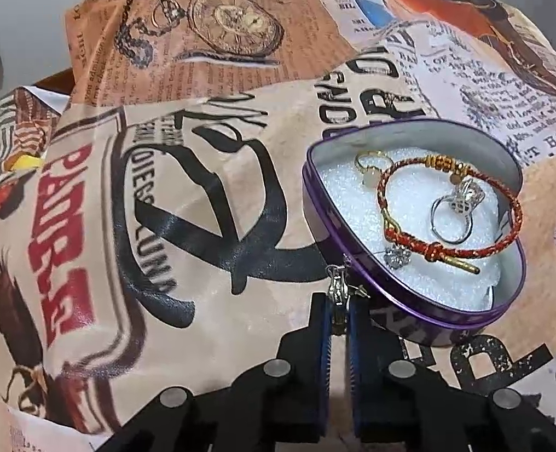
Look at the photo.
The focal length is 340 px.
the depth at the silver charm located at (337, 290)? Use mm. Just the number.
121
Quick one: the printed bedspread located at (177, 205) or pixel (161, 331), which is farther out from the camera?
printed bedspread located at (177, 205)
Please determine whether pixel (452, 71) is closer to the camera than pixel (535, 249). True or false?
False
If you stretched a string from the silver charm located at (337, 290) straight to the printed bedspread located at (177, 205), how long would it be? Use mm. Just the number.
81
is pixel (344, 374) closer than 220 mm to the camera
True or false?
True
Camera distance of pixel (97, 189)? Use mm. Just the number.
151
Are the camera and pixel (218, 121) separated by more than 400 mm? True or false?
False
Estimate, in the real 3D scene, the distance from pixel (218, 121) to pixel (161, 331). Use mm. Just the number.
149
